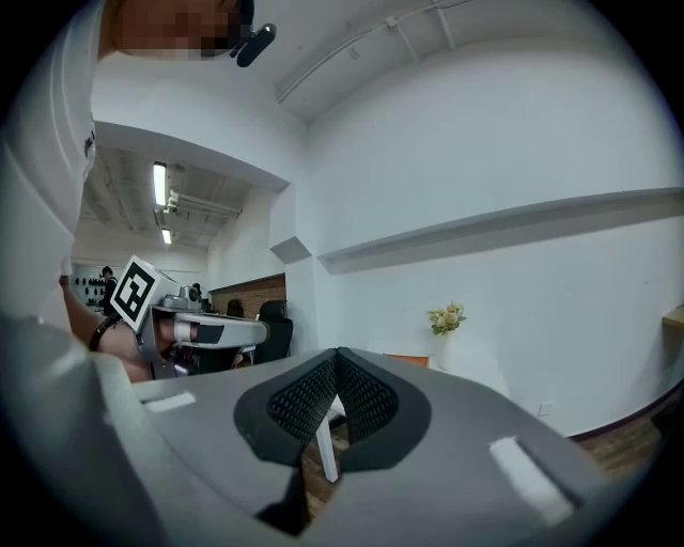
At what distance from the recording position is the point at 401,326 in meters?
0.975

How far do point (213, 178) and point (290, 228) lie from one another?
245.7 centimetres

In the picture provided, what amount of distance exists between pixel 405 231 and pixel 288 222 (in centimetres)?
89.3

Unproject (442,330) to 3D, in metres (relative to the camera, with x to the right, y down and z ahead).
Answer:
(0.490, 0.289, 0.673)

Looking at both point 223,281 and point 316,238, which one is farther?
point 223,281

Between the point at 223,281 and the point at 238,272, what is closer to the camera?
the point at 238,272

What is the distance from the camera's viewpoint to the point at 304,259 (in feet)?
4.327

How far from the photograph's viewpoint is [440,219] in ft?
2.387

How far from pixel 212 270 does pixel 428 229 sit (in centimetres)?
559.6

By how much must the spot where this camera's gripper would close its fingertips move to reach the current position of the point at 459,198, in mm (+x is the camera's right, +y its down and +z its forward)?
(605, -420, 563)

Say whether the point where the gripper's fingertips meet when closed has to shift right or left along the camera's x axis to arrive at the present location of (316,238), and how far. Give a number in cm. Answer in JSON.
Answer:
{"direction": "left", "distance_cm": 18.6}

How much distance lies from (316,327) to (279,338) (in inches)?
12.51

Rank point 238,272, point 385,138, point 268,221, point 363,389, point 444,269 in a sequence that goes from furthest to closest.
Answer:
point 238,272 → point 268,221 → point 385,138 → point 444,269 → point 363,389

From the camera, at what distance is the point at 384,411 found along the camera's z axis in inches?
2.52

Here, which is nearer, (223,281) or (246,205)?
(246,205)

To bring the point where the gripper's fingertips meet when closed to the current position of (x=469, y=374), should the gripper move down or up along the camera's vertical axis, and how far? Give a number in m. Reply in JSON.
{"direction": "down", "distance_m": 0.433}

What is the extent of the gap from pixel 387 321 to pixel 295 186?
1261 millimetres

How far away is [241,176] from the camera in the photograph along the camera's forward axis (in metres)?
1.120

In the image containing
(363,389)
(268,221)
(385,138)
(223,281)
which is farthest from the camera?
(223,281)

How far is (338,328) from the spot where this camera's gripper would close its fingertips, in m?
1.263

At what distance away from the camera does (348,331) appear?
122.3 centimetres

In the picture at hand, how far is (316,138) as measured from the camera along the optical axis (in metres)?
1.406

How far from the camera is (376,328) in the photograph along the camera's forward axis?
108.1cm

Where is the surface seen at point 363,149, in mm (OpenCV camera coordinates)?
(173, -921, 1044)

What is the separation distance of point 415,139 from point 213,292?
229.59 inches

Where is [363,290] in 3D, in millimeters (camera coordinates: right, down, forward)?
(168, 143, 1166)

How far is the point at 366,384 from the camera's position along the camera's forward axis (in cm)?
8.0
